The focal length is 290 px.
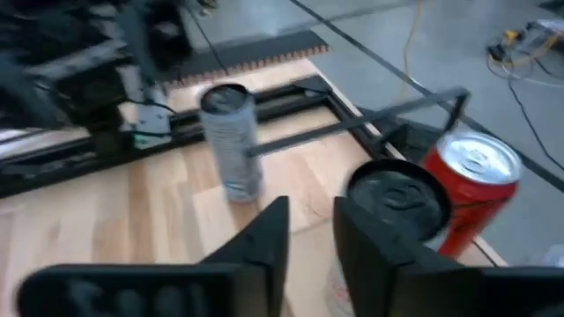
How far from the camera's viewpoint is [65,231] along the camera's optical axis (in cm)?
37.0

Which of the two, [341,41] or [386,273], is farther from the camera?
[341,41]

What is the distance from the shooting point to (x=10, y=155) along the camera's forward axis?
440 mm

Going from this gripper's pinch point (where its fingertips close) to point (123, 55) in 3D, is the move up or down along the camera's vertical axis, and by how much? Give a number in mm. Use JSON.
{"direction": "up", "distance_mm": 111}

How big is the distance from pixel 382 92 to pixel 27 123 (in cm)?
209.0

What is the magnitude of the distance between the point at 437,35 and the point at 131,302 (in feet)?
10.339

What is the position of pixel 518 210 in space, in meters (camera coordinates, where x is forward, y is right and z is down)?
(1.328, 1.094, 0.238)

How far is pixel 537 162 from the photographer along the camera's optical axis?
1.523 m

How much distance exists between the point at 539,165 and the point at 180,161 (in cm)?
185.5

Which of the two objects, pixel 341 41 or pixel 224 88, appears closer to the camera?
pixel 224 88

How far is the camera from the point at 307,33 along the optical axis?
2.756 meters

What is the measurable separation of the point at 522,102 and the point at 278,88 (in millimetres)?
2095

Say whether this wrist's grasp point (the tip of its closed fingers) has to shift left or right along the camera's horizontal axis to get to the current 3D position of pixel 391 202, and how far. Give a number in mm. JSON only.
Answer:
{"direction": "right", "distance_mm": 44}

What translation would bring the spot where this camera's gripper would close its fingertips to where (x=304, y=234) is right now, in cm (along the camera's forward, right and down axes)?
(19.5, 0.9, 6.0)

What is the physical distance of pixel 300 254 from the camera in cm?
28.9

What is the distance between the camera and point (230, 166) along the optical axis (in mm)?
332

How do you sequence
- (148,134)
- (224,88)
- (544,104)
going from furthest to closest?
(544,104), (148,134), (224,88)

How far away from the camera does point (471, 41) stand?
2506 mm

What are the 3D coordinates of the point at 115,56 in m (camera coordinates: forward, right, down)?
(0.248, -0.149, -0.091)

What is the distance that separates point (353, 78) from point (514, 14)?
6.829 feet

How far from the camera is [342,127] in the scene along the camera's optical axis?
225 mm

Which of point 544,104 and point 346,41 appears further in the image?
point 346,41

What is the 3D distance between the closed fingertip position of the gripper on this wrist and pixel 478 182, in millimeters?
149

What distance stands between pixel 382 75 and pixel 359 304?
2.353 m

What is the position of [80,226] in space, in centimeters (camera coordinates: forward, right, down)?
(37.3, -27.1, 8.8)

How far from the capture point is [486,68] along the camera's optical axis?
219.4 cm

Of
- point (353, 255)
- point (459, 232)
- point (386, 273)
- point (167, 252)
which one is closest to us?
point (386, 273)
